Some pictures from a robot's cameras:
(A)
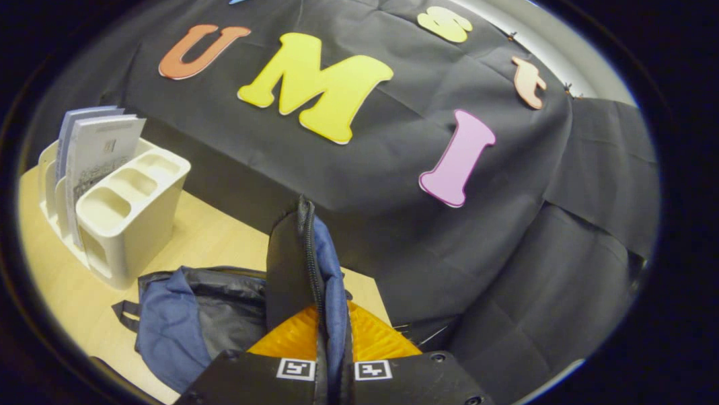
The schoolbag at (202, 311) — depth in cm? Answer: The camera is 23.9 cm from the schoolbag at (202, 311).
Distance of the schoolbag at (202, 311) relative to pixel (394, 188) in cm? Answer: It comes to 53.8 cm.
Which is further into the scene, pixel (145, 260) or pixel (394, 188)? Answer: Probably pixel (394, 188).
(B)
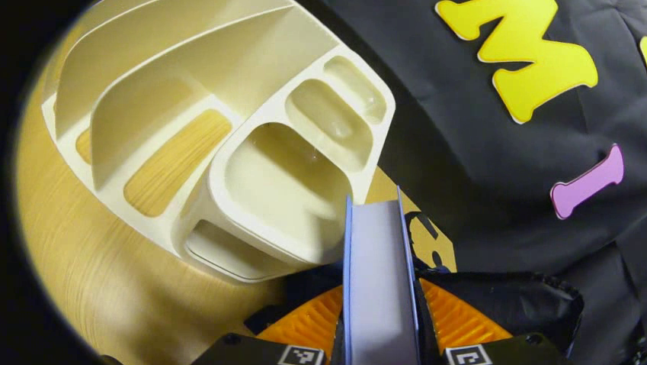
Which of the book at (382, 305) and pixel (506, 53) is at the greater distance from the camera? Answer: The farther one is pixel (506, 53).
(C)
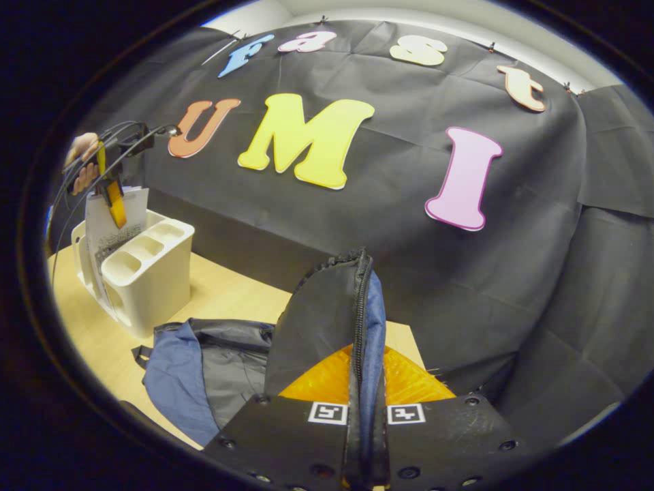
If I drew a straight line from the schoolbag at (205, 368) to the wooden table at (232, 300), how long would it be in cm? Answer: About 27.6 cm apart.
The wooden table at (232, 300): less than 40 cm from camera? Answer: Nope
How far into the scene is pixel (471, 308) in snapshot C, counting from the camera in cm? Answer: Its depth is about 51.0 cm.
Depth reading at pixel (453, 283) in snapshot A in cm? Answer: 67.2 cm.
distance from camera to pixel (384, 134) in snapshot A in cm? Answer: Approximately 55.9 cm.
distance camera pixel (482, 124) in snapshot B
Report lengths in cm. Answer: About 41.6 cm.
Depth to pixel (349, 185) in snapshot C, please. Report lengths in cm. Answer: Depth: 55.6 cm.
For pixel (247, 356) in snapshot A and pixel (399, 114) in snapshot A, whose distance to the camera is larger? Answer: Looks like pixel (399, 114) in snapshot A.
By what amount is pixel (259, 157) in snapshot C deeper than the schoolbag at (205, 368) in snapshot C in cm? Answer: By about 33.6 cm.
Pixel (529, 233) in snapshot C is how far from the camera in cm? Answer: The camera is 42.5 cm from pixel (529, 233) in snapshot C.
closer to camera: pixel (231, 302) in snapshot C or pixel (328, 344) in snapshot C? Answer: Pretty sure it's pixel (328, 344) in snapshot C.
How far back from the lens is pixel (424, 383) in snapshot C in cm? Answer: Maybe 7.8 cm.
